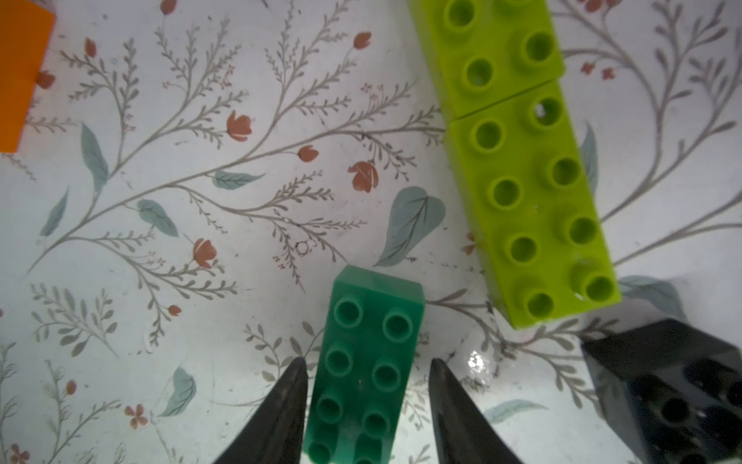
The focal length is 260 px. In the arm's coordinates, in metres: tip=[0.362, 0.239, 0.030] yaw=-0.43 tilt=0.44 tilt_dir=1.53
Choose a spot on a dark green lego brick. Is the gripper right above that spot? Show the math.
Dark green lego brick: pixel (377, 306)
Where the gripper would land: (369, 375)
Error right in the image ≈ 0.004 m
Error up in the image ≈ 0.027 m
Image right, in the arm's axes = (cos(yaw), sin(yaw)) = (cos(-0.43), sin(-0.43)) = (0.909, -0.417)
Image up, in the arm's axes = (-sin(yaw), cos(yaw)) = (0.417, 0.909)
Move = error right × image right + error up × image up = 0.004 × (0.909, -0.417) + 0.027 × (0.417, 0.909) = (0.015, 0.023) m
Target = tip + move = (0.362, 0.239) + (0.015, 0.023) = (0.377, 0.262) m
Distance to move = √(0.015² + 0.023²) = 0.027 m
Lined up (within 0.02 m)? 0.027 ≥ 0.02, so no
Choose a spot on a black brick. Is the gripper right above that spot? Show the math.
Black brick: pixel (674, 393)
Where the gripper would land: (369, 375)
Error right in the image ≈ 0.090 m
Error up in the image ≈ 0.007 m, after correcting for the viewing angle (in raw pixels, the point is below the landing spot)
Image right, in the arm's axes = (cos(yaw), sin(yaw)) = (cos(-0.43), sin(-0.43)) = (0.909, -0.417)
Image up, in the arm's axes = (-sin(yaw), cos(yaw)) = (0.417, 0.909)
Move = error right × image right + error up × image up = 0.090 × (0.909, -0.417) + 0.007 × (0.417, 0.909) = (0.085, -0.031) m
Target = tip + move = (0.362, 0.239) + (0.085, -0.031) = (0.447, 0.208) m
Distance to move = √(0.085² + (-0.031)²) = 0.090 m
Lined up (within 0.02 m)? 0.090 ≥ 0.02, so no
